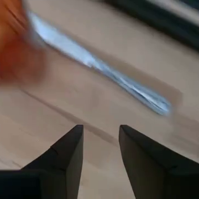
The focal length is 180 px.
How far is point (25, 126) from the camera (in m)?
0.227
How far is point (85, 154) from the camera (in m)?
0.225
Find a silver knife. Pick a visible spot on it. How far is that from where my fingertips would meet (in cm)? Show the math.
Where the fingertips would meet: pixel (101, 132), depth ≈ 10.9 cm
Silver knife: pixel (96, 66), depth ≈ 22.6 cm
Forward = object depth - fingertip depth = 22.6 - 10.9 = 11.7 cm
Right of the fingertips ≈ 0.5 cm
Down from the fingertips ≈ -6.3 cm
Straight-line distance = √(forward² + right² + down²) = √(11.7² + 0.5² + (-6.3)²) = 13.3 cm
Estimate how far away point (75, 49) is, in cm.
22.6
